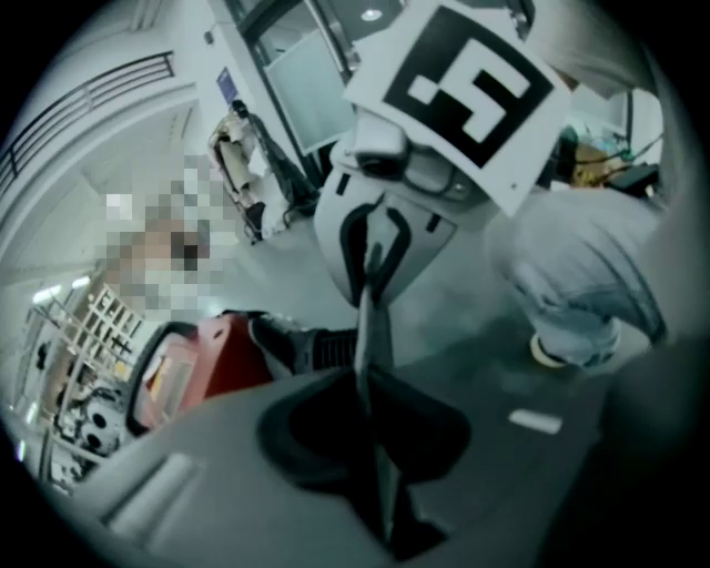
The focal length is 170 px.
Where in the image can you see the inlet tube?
(298, 347)

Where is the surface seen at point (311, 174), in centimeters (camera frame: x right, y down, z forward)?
(-54.4, -130.6, 173.0)

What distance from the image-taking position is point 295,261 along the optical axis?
1065mm

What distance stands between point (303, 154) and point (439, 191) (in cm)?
217.1

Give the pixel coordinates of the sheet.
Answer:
[372,323]

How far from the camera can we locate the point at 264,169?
4.227 feet

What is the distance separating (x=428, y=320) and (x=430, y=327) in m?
0.029

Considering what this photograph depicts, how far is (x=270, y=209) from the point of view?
1.511 meters

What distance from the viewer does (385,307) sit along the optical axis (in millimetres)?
157

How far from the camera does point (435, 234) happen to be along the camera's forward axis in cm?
11.9

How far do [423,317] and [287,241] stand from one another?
122.9cm

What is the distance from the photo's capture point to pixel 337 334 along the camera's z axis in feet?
0.504

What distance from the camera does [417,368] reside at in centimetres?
42.9

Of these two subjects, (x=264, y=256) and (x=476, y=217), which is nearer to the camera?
(x=476, y=217)

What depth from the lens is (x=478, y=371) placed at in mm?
369

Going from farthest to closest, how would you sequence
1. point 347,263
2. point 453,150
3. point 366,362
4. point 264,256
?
point 264,256 > point 347,263 > point 366,362 > point 453,150

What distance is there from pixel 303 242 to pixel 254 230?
787 mm

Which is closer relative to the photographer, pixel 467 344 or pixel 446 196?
pixel 446 196

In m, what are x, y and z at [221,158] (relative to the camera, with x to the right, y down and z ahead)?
(-1.449, -1.358, 1.226)
